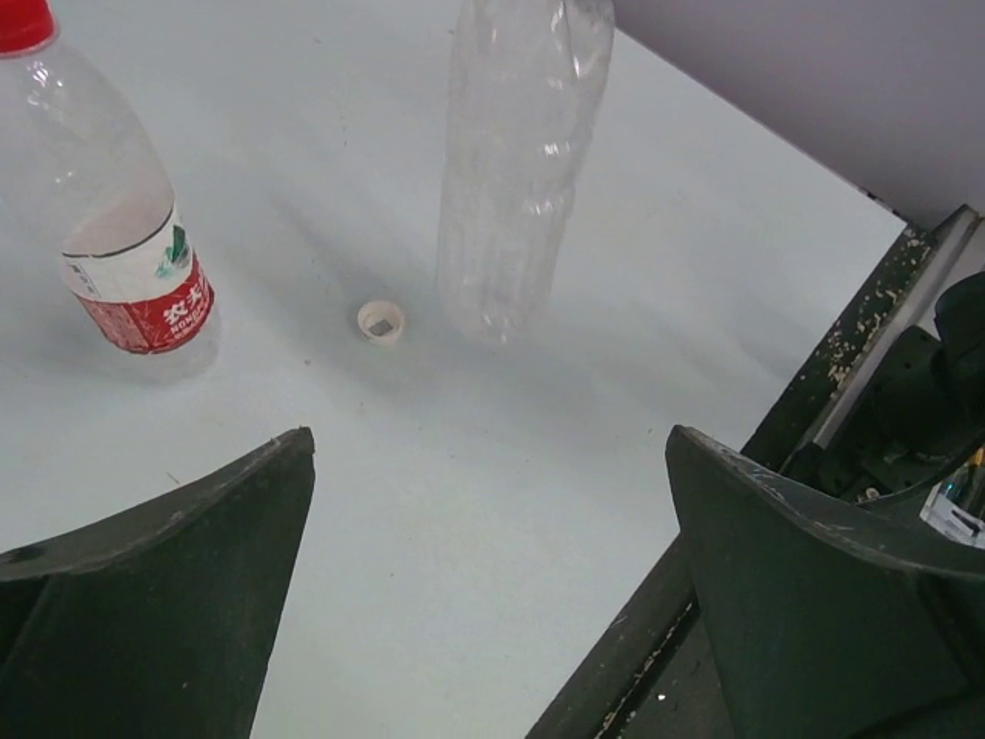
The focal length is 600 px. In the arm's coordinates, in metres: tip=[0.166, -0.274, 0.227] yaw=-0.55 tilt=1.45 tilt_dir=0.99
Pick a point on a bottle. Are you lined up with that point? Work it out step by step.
Bottle: pixel (83, 177)
Where the gripper would land if it went straight down: (424, 616)
Gap right in the picture ≈ -0.154 m
Gap up in the picture ≈ 0.129 m
Picture right, in the arm's axes = (cos(yaw), sin(yaw)) = (cos(-0.55), sin(-0.55)) = (0.853, -0.523)
Picture up, in the arm's axes = (-sin(yaw), cos(yaw)) = (0.523, 0.853)
Move = gap right × picture right + gap up × picture up = -0.154 × (0.853, -0.523) + 0.129 × (0.523, 0.853) = (-0.064, 0.191) m
Goal = tip + move = (0.166, -0.274) + (-0.064, 0.191) = (0.102, -0.083) m
Length of the move = √((-0.064)² + 0.191²) = 0.201 m
Lined up (within 0.02 m)? 0.201 ≥ 0.02, so no
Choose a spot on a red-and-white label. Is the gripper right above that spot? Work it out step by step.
Red-and-white label: pixel (148, 296)
Where the gripper would land if it went straight down: (424, 616)
Gap right in the picture ≈ -0.151 m
Gap up in the picture ≈ 0.128 m
Picture right, in the arm's axes = (cos(yaw), sin(yaw)) = (cos(-0.55), sin(-0.55)) = (0.853, -0.523)
Picture up, in the arm's axes = (-sin(yaw), cos(yaw)) = (0.523, 0.853)
Move = gap right × picture right + gap up × picture up = -0.151 × (0.853, -0.523) + 0.128 × (0.523, 0.853) = (-0.062, 0.188) m
Goal = tip + move = (0.166, -0.274) + (-0.062, 0.188) = (0.104, -0.086) m
Length of the move = √((-0.062)² + 0.188²) = 0.198 m
Lined up (within 0.02 m)? 0.198 ≥ 0.02, so no
